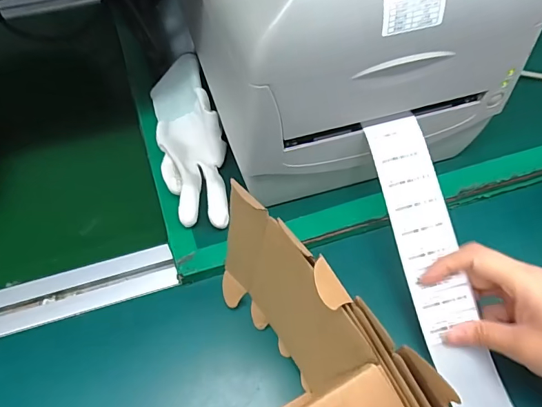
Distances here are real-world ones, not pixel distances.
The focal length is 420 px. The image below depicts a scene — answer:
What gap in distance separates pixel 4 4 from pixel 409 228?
47.0cm

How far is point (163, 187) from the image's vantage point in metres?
0.357

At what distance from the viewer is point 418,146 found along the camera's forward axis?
0.312m

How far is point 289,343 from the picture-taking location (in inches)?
11.69

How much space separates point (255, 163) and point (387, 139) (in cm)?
9.8

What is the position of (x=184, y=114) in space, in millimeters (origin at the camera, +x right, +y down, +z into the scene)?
(-81, -82, 388)

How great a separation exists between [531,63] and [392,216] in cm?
31.3

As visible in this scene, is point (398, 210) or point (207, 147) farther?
point (207, 147)

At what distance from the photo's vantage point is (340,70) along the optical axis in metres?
0.266

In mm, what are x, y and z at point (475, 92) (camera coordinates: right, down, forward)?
(151, -82, 323)

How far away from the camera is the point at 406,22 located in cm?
25.2

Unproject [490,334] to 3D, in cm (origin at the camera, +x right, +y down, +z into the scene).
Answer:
(14.4, 8.6, 28.0)

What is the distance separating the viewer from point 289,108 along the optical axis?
271 millimetres

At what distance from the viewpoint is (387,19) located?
247 millimetres

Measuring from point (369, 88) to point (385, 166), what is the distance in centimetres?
5.7

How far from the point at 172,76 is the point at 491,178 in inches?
12.03

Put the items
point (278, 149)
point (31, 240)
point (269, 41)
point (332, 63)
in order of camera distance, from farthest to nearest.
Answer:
point (31, 240), point (278, 149), point (332, 63), point (269, 41)

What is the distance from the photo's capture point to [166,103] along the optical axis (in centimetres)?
39.8

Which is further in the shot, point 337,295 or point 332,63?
point 332,63

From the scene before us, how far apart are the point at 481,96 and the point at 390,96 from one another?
81mm

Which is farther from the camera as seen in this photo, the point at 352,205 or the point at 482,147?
the point at 482,147

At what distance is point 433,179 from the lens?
310 millimetres

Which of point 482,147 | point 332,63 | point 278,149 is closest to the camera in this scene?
point 332,63
